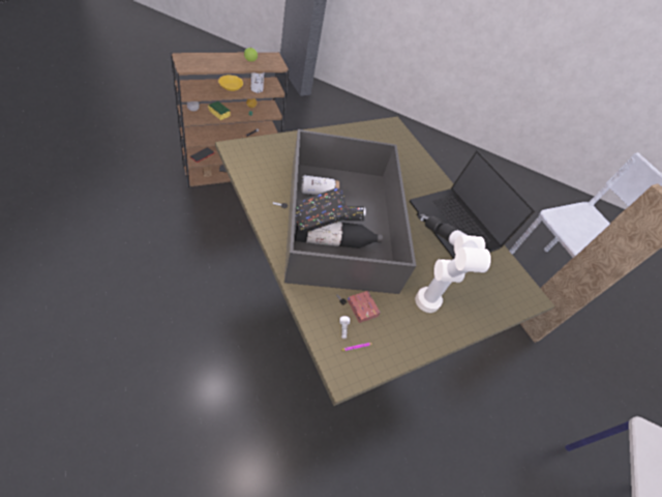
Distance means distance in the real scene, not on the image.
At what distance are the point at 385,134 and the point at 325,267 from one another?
95.6cm

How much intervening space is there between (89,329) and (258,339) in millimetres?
789

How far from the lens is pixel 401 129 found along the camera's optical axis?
2.061m

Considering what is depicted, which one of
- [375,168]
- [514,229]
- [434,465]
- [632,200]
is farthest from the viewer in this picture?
[632,200]

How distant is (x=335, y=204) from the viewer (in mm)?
1352

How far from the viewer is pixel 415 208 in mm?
1727

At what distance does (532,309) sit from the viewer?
1532 mm

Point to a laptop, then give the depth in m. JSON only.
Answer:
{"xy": [478, 205], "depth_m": 1.732}

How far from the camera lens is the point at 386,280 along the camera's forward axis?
138.8 cm

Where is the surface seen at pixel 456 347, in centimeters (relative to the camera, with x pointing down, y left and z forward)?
(32.2, -41.0, 137.4)

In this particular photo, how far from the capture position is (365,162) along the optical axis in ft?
5.753

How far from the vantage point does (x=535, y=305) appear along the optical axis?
154.3 centimetres

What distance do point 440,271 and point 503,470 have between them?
4.125ft

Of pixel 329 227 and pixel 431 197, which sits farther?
pixel 431 197

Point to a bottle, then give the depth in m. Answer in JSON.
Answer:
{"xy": [339, 235], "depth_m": 1.469}

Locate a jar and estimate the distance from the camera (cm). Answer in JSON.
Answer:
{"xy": [317, 184], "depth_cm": 162.0}

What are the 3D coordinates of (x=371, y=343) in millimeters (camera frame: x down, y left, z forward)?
(296, -128, 1318)

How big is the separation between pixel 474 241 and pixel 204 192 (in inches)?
72.88

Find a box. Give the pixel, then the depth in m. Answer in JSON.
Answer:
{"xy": [363, 307], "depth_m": 1.368}

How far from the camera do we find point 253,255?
243.0 cm

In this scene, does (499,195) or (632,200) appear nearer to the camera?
(499,195)
